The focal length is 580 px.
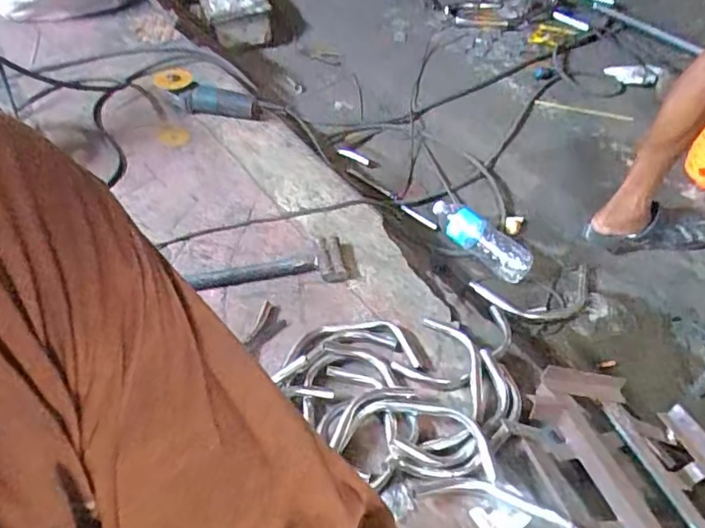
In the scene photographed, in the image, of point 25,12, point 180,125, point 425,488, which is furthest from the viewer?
point 25,12

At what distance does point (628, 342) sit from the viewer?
3.910ft

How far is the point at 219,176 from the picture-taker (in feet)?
4.25

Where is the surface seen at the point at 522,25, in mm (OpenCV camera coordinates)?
(579, -814, 1973)

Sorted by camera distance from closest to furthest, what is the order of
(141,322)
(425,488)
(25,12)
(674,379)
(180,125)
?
1. (141,322)
2. (425,488)
3. (674,379)
4. (180,125)
5. (25,12)

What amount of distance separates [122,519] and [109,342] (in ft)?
0.24

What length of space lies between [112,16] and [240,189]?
3.365ft

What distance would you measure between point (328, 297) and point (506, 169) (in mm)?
706

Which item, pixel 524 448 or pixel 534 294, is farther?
pixel 534 294

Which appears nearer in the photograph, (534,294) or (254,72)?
(534,294)

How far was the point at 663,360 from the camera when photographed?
3.808 feet

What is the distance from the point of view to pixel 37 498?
0.601 ft

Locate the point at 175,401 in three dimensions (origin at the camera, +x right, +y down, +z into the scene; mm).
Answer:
(-69, 54, 225)

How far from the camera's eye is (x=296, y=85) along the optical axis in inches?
70.50

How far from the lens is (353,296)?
104.9 cm

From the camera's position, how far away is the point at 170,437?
0.721 feet

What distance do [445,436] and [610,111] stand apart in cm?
116.4

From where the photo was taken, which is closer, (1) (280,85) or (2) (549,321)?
(2) (549,321)

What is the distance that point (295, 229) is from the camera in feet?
3.77

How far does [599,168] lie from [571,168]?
0.07 m

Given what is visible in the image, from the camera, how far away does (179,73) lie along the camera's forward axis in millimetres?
1394

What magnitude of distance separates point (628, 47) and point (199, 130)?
1273 millimetres

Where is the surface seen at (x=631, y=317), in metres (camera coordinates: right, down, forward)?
(0.564, 0.107, 1.172)
